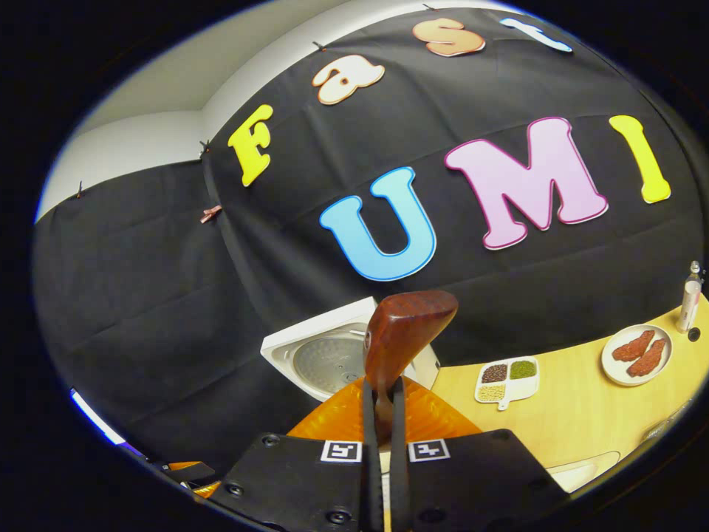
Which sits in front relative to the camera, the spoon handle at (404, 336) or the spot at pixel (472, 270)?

the spoon handle at (404, 336)

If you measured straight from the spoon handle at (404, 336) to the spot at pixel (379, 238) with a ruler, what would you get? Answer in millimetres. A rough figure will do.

606 mm

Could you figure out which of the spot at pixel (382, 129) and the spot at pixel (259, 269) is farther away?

the spot at pixel (259, 269)

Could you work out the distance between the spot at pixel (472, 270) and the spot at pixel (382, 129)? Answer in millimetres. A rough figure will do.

517 mm

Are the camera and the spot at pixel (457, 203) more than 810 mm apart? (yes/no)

no

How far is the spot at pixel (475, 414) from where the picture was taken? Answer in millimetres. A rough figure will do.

393 mm

